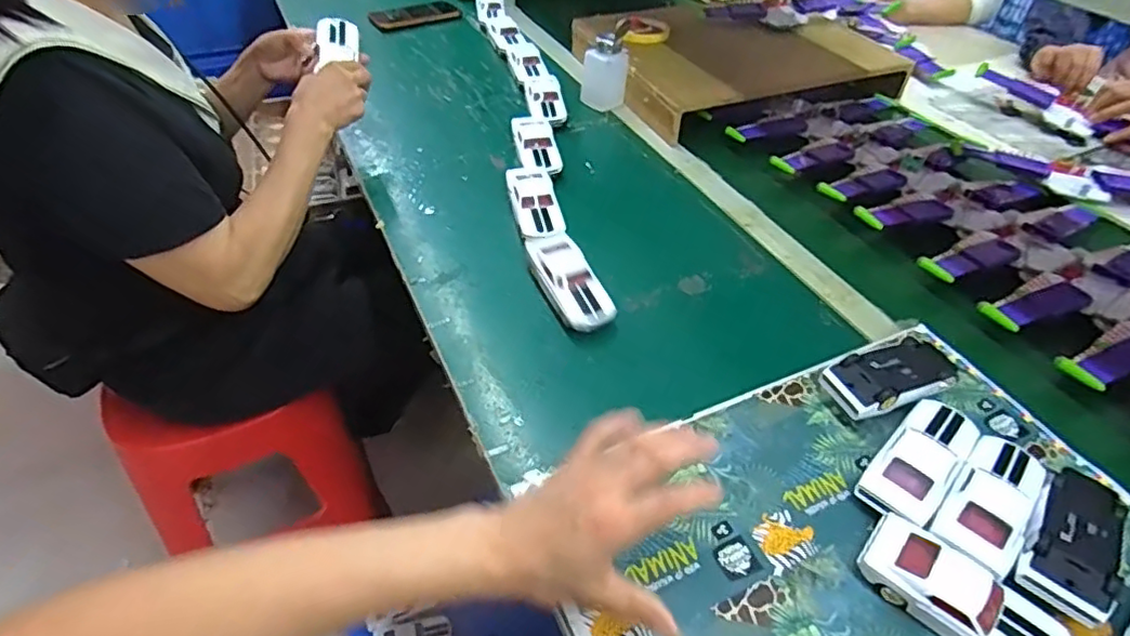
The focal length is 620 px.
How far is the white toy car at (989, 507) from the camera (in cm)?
47.8
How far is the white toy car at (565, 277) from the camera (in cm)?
65.0
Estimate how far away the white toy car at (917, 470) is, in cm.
50.2
